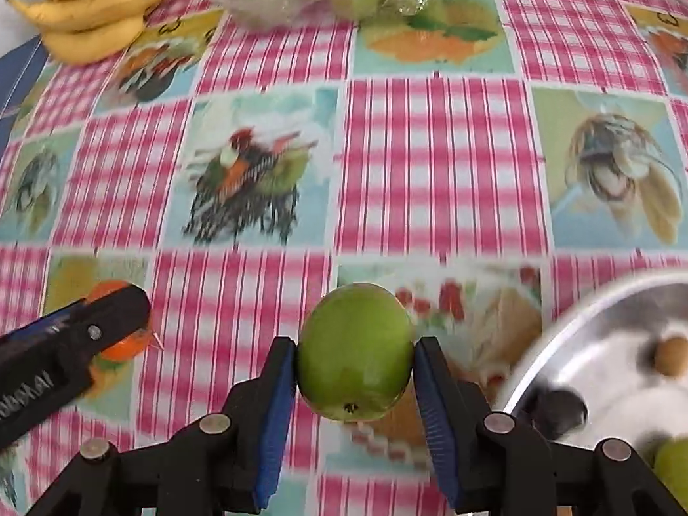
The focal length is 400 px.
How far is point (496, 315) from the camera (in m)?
0.20
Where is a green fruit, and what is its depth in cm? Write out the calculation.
Location: (358, 337)
Opposite edges: (298, 347), (412, 357)
Size in pixels = sqrt((412 - 298)^2 + (357 - 347)^2) = 114 px
Actual size: about 3.2 cm
Distance from the camera = focal length * actual size / size in pixels = 400 * 3.2 / 114 = 11.2 cm
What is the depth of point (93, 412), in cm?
22.2
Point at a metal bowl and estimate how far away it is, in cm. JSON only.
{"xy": [599, 349], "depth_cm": 18.2}
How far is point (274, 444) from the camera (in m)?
0.08
